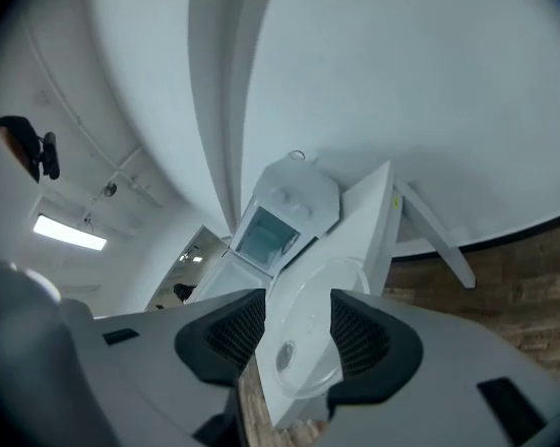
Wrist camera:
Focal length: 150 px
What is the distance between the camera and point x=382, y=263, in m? Approximately 0.238 metres.
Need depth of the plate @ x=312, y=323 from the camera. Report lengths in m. Close to 0.261 metres.
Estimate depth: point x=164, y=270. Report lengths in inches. Approximately 113.5 inches.
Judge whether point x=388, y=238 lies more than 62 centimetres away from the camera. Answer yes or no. No
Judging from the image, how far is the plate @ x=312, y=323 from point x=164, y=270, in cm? ~375.5 centimetres
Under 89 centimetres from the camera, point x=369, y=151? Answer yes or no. Yes
